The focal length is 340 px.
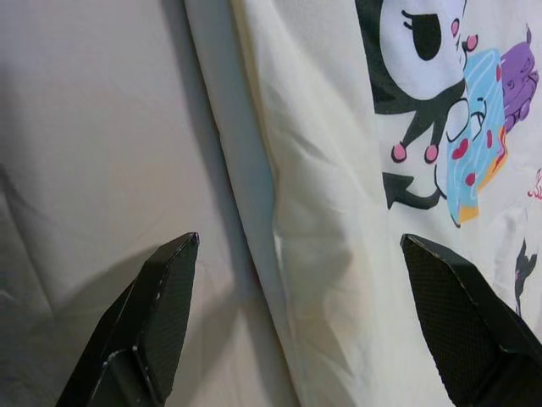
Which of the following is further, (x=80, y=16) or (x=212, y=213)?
(x=212, y=213)

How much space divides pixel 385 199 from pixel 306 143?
0.199ft

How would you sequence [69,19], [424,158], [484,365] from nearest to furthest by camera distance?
[484,365]
[69,19]
[424,158]

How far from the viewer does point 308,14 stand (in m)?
0.116

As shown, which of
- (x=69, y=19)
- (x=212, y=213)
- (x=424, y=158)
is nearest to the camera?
(x=69, y=19)

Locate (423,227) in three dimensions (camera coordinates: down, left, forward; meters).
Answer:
(0.014, -0.087, 0.199)

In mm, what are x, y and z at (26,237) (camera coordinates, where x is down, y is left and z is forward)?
(11, 76, 108)

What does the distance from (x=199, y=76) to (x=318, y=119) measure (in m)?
0.046

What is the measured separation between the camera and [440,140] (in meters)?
0.193

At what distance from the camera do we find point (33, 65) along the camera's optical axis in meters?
0.100

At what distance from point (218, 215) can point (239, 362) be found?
7.3cm

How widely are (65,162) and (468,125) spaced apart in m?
0.214

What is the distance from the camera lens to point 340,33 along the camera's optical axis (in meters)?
0.124

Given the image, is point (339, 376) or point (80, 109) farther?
point (339, 376)

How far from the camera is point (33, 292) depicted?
0.110 metres

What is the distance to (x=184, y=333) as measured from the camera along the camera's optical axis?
93mm

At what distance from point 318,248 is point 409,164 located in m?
0.077

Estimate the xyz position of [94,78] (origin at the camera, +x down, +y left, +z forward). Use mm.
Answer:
(-39, 55, 109)

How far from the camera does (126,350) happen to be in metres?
0.065

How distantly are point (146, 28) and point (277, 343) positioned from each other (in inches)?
5.77

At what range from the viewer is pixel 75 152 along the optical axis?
0.357 feet

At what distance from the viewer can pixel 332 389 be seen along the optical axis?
159 millimetres

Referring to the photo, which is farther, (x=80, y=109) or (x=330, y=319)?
(x=330, y=319)
